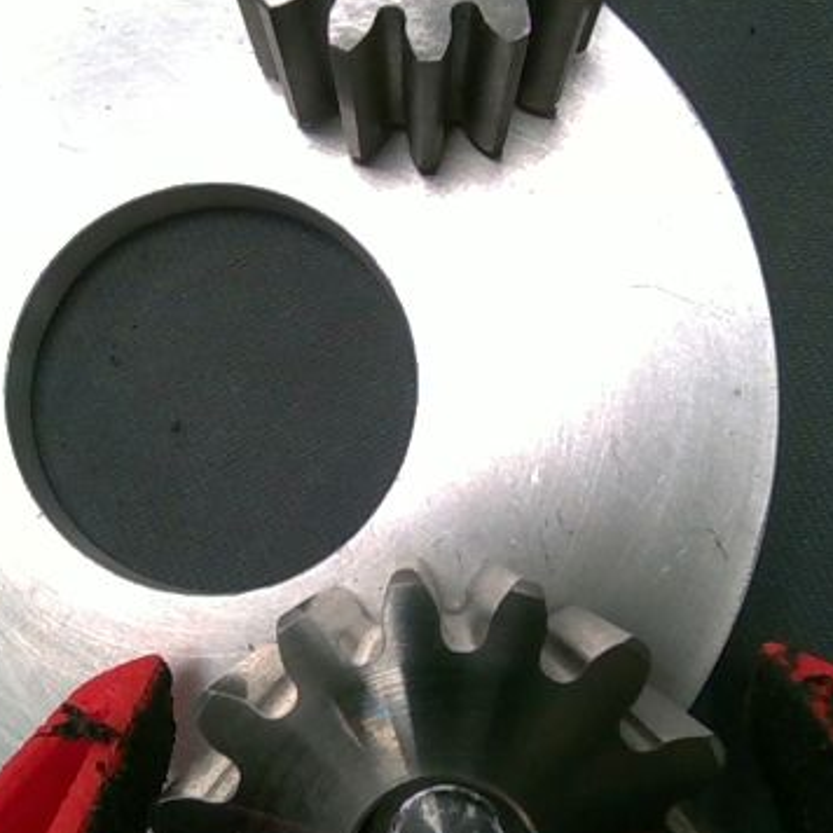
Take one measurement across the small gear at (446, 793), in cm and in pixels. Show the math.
Actual size ≈ 4.6 cm
Endpoints: (176, 793), (691, 793)
Size in pixels = 691 − 176 = 515 px
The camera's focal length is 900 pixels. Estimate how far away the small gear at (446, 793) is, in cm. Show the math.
Distance = focal length × actual size / size in pixels = 900 × 4.6 / 515 = 8.0 cm
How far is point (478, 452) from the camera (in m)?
0.106
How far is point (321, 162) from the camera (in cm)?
10.9
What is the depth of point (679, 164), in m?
0.108
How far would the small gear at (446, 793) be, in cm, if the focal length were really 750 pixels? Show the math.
Distance = focal length × actual size / size in pixels = 750 × 4.6 / 515 = 6.7 cm
